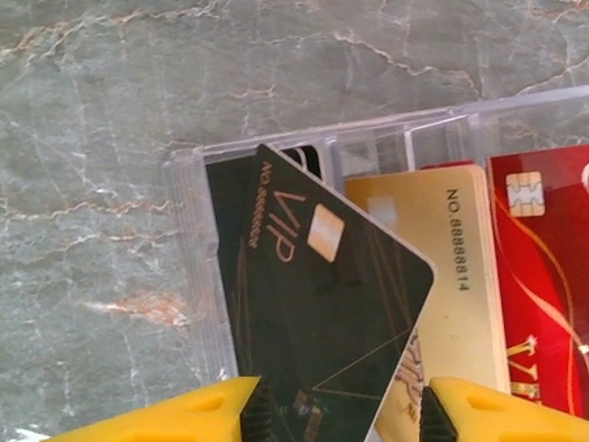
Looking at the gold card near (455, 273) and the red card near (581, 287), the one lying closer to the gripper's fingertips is the gold card.
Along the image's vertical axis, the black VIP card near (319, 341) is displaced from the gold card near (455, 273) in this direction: down.
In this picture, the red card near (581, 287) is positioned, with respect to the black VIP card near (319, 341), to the right.
